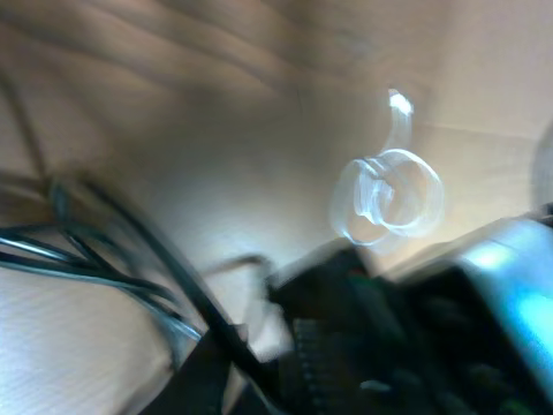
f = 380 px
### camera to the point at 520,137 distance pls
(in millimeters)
746

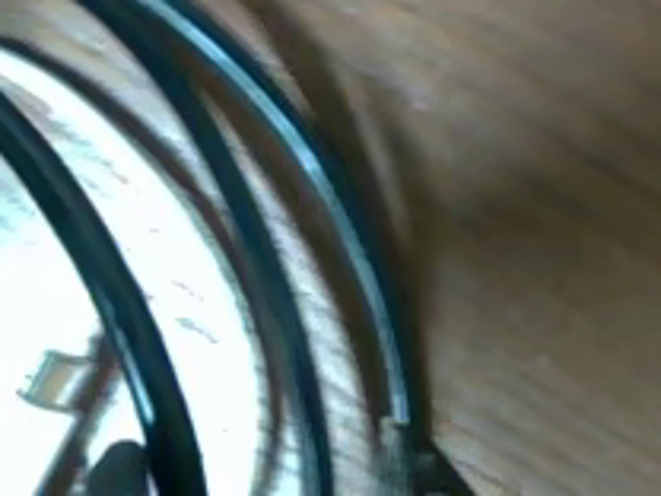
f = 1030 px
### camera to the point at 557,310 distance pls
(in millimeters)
135

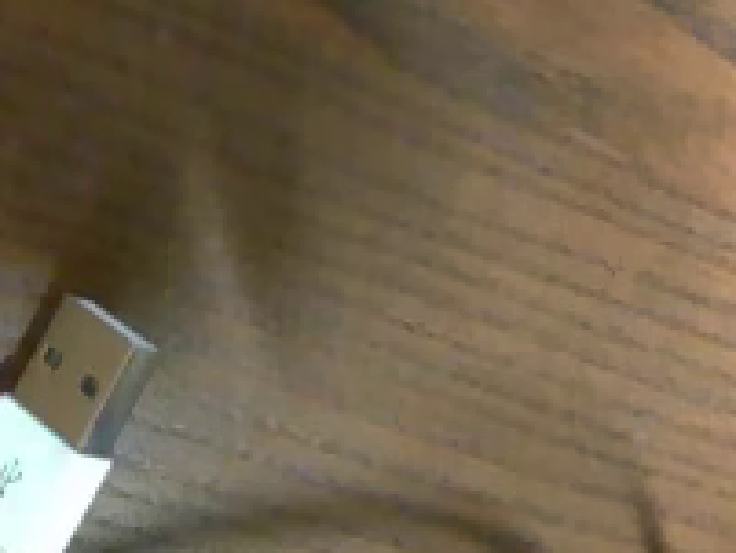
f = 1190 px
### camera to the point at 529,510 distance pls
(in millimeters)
150

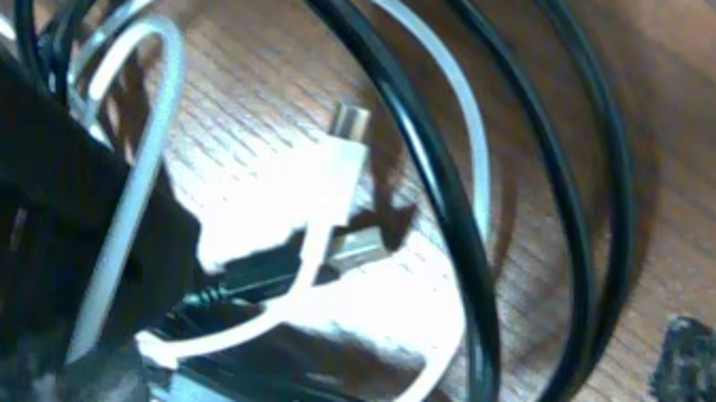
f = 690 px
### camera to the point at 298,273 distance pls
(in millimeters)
141

